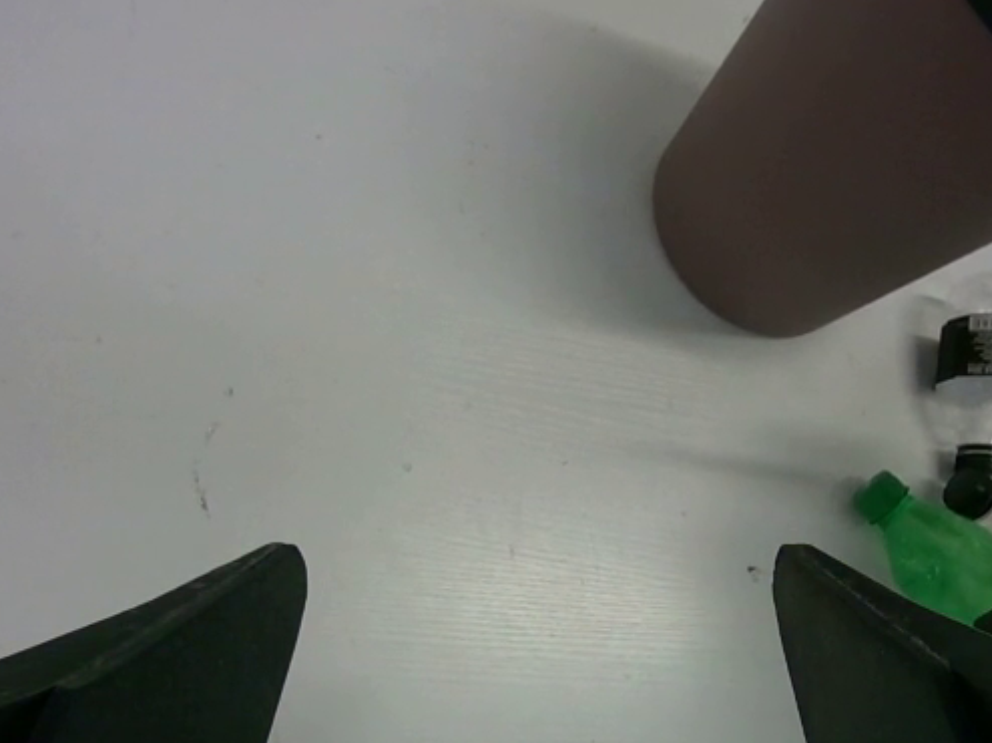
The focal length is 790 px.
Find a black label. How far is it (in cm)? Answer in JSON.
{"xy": [984, 344], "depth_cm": 49.4}
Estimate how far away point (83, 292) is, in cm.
36.1
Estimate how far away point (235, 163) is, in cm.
39.9
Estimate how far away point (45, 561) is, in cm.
33.3
